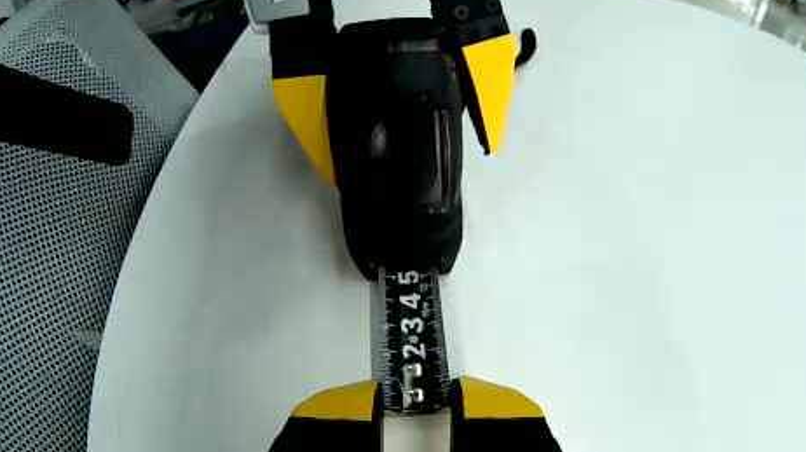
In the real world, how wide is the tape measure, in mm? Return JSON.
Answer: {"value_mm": 24}
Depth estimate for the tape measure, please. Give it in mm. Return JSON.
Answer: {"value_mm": 120}
